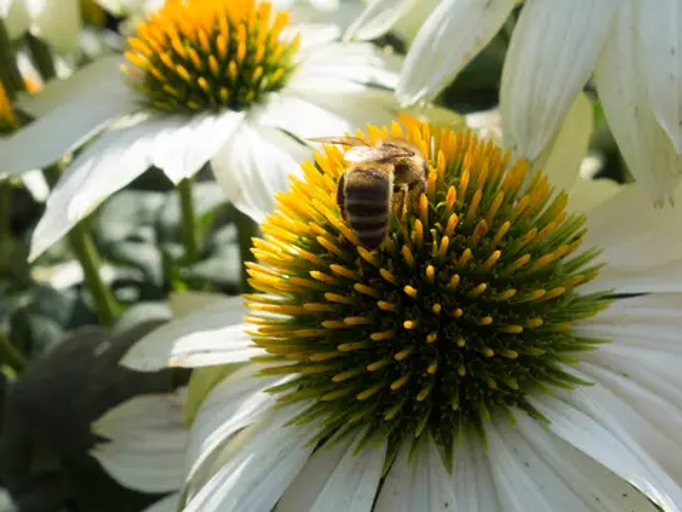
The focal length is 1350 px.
The bee at (378,184) appears at a camera distance of 0.138 meters.
